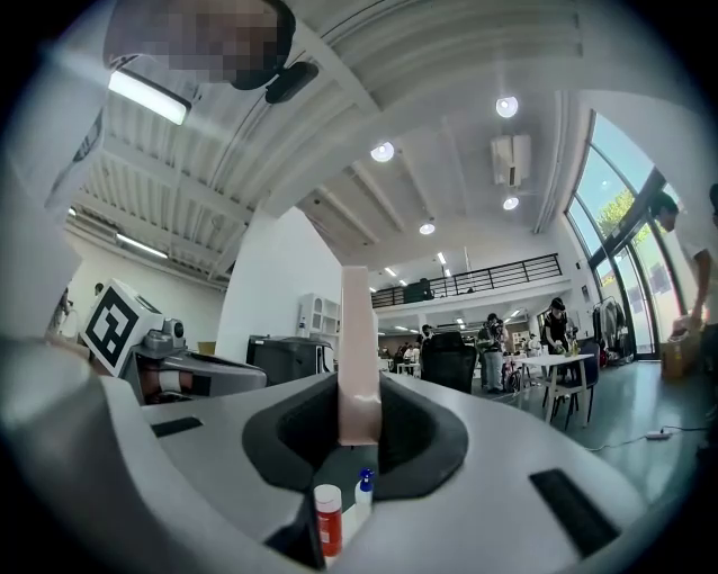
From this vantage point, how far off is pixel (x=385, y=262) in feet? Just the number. 23.3
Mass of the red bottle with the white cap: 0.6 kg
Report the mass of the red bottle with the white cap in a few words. 0.6 kg
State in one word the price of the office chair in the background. Unknown
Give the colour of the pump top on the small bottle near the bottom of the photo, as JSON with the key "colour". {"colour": "blue"}
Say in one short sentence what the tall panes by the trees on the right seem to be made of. They seem to be made of glass.
